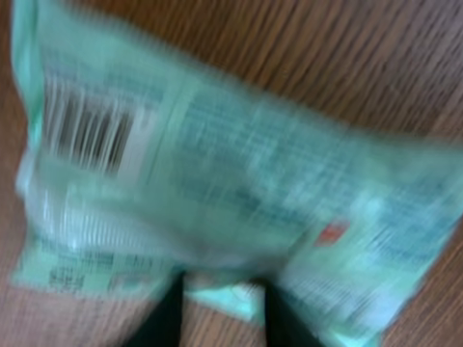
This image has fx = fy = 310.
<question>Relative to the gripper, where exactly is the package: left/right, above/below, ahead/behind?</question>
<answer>Shift 0.012 m to the left, 0.028 m up and 0.021 m forward.</answer>
